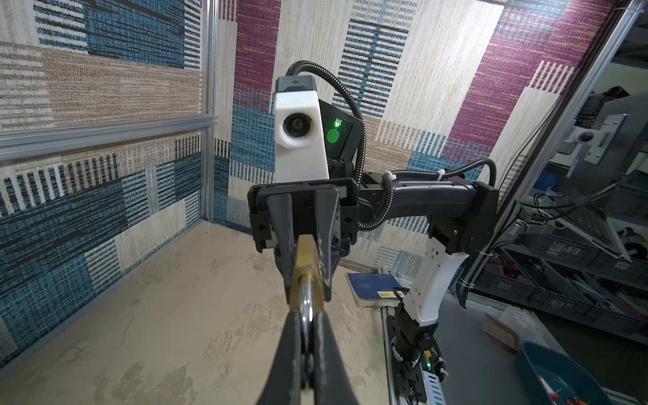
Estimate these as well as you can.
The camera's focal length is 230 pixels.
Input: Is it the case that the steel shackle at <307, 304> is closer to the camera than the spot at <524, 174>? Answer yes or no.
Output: Yes.
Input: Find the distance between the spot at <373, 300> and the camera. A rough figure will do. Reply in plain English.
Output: Roughly 712 millimeters from the viewpoint.
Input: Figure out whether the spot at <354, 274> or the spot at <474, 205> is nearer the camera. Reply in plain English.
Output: It looks like the spot at <474, 205> is nearer.
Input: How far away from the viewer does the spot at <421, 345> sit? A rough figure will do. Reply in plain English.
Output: I'd estimate 505 millimeters.
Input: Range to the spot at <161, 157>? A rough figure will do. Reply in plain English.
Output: The spot at <161, 157> sits about 678 millimeters away.
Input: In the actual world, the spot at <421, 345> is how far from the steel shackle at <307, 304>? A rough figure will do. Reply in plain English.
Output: About 550 millimeters apart.
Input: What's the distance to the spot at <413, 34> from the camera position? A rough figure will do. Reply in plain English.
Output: Estimated at 602 millimeters.
